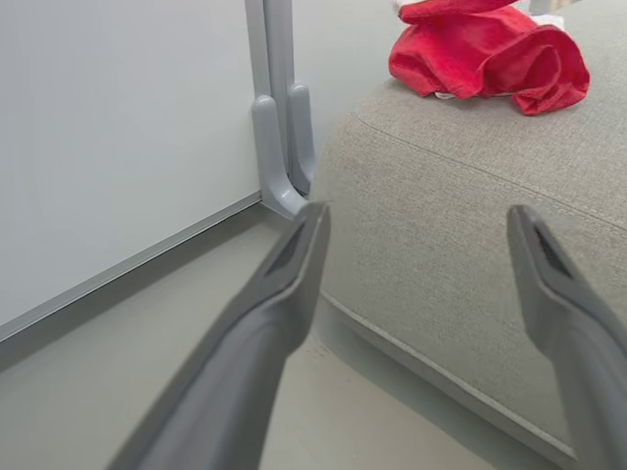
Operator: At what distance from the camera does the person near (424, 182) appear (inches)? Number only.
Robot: person not visible
Operator: Give the pixel coordinates of a grey post.
Robot: (276, 64)
